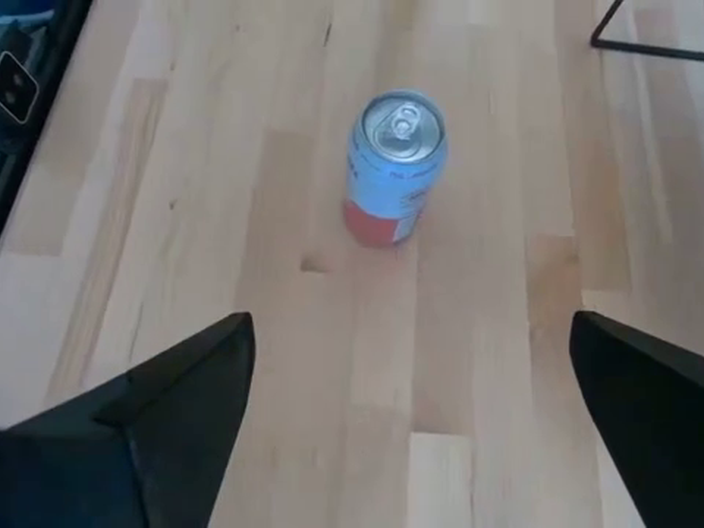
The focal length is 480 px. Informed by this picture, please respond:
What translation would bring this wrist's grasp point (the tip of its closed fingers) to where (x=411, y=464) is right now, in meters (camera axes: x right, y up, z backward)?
(0.028, -0.123, -0.228)

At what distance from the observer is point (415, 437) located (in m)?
0.343

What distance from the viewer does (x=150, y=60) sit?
454 millimetres

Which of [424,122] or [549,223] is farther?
[549,223]

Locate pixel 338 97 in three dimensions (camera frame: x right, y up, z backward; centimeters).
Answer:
(-1.3, 15.6, -45.1)

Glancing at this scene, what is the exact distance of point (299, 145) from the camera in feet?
1.406

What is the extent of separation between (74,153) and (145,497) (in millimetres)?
425

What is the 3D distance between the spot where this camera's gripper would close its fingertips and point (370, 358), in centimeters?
25.9

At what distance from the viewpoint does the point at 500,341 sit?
37.4 cm

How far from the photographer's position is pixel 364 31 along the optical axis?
484 millimetres

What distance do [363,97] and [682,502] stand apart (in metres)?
0.428

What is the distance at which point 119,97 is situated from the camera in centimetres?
43.7

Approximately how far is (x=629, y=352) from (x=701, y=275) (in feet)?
1.346

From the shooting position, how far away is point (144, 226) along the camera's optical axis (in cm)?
39.1

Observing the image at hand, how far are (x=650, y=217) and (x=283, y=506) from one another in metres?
0.392

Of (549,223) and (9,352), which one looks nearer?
(9,352)

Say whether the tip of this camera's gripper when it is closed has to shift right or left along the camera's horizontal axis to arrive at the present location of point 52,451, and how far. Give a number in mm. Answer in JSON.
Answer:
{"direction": "left", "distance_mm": 44}

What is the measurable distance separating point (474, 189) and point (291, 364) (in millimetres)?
219

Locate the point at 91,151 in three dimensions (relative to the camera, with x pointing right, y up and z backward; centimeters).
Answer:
(-22.1, 9.6, -41.5)

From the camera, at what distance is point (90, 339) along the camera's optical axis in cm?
35.6

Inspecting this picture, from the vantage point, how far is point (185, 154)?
41.8 cm

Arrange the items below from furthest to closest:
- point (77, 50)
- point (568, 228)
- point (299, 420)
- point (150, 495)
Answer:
point (77, 50) → point (568, 228) → point (299, 420) → point (150, 495)

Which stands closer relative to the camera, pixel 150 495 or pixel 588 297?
pixel 150 495

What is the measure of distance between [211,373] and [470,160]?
0.392m

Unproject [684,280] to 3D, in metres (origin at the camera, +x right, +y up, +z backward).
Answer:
(0.289, -0.015, -0.403)

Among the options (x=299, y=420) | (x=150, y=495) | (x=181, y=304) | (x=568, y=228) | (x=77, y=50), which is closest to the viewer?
(x=150, y=495)

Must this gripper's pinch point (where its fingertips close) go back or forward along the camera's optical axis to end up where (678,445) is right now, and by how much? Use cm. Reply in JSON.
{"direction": "back", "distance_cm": 3.4}
